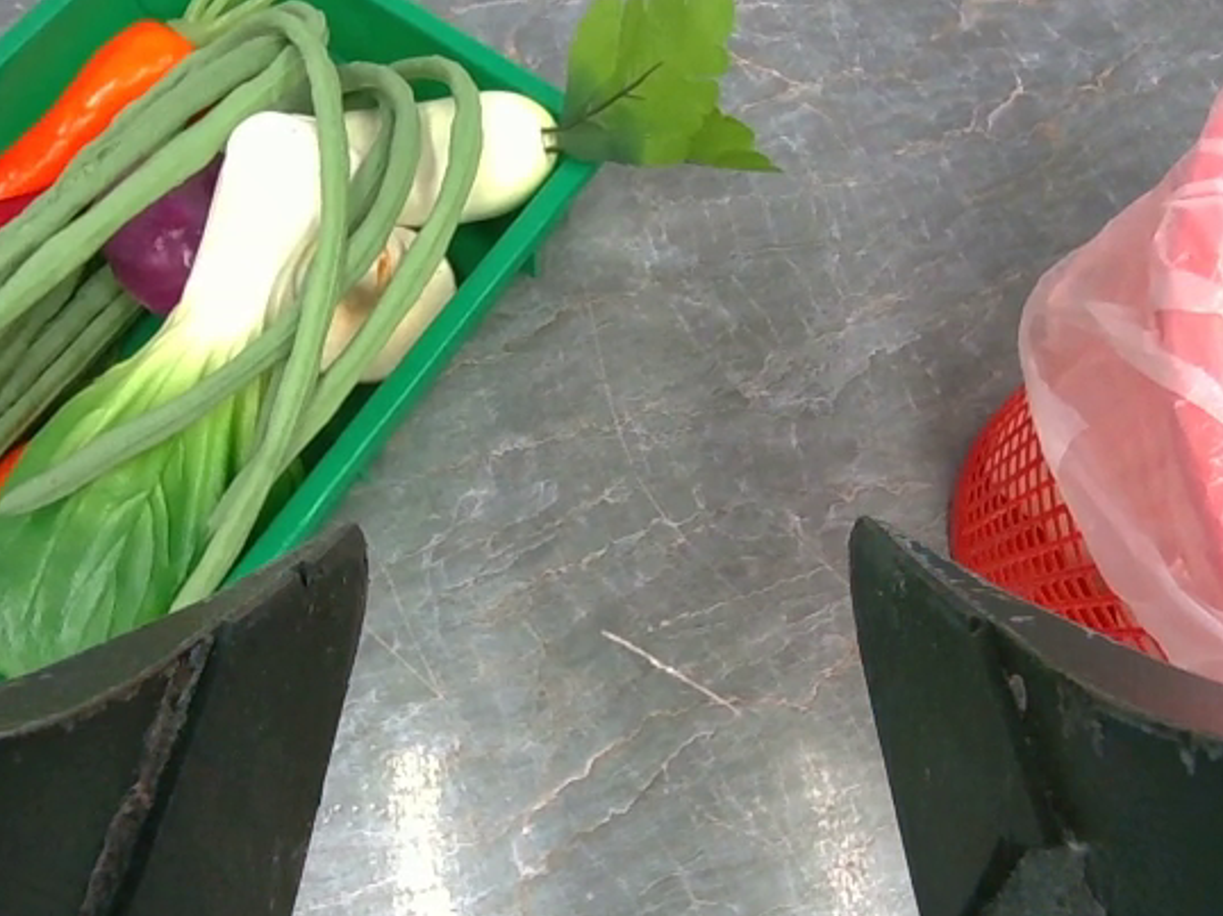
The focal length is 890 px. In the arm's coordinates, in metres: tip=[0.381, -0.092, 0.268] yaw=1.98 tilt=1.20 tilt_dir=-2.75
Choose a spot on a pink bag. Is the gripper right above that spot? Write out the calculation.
Pink bag: at (1174, 339)
Where the gripper would land: (580, 668)
Error right in the picture ≈ 0.135 m
Error up in the picture ≈ 0.057 m
Picture right, in the arm's axes = (cos(yaw), sin(yaw)) = (cos(1.98), sin(1.98)) = (-0.398, 0.917)
Picture up, in the arm's axes = (-sin(yaw), cos(yaw)) = (-0.917, -0.398)
Move = error right · picture right + error up · picture up = 0.135 · (-0.398, 0.917) + 0.057 · (-0.917, -0.398) = (-0.106, 0.101) m
New position = tip + move = (0.381, -0.092) + (-0.106, 0.101) = (0.275, 0.009) m
Distance to move = √((-0.106)² + 0.101²) = 0.146 m
Lined up (within 0.02 m)? 0.146 ≥ 0.02, so no
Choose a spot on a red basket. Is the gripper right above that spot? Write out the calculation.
Red basket: at (1010, 528)
Where the gripper would land: (580, 668)
Error right in the picture ≈ 0.162 m
Error up in the picture ≈ 0.045 m
Picture right, in the arm's axes = (cos(yaw), sin(yaw)) = (cos(1.98), sin(1.98)) = (-0.398, 0.917)
Picture up, in the arm's axes = (-sin(yaw), cos(yaw)) = (-0.917, -0.398)
Move = error right · picture right + error up · picture up = 0.162 · (-0.398, 0.917) + 0.045 · (-0.917, -0.398) = (-0.106, 0.131) m
New position = tip + move = (0.381, -0.092) + (-0.106, 0.131) = (0.275, 0.039) m
Distance to move = √((-0.106)² + 0.131²) = 0.169 m
Lined up (within 0.02 m)? 0.169 ≥ 0.02, so no
